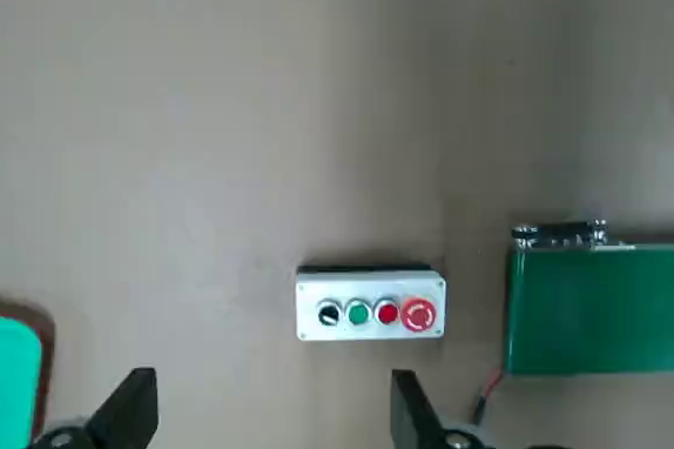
Would you say the control box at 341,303 is less than 20 centimetres from the gripper's fingertips? True or false?
false
How far is the small red button at 419,312 from my fingertips (cm)? A rough figure will do. Spell it out.
thirty-eight centimetres
